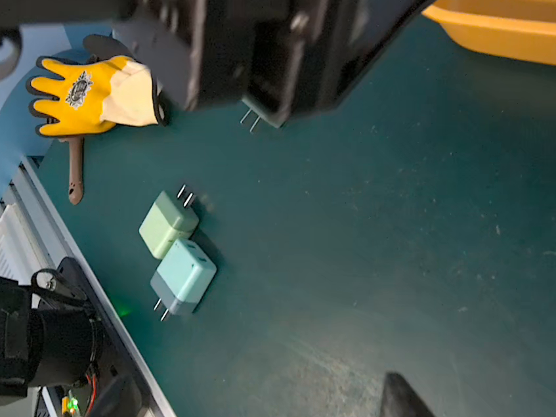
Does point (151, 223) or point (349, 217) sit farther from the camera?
Point (151, 223).

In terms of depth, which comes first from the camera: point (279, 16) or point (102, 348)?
Point (279, 16).

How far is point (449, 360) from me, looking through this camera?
10.8 inches.

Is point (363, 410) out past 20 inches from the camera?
Nope.

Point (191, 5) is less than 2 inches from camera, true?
Nope.

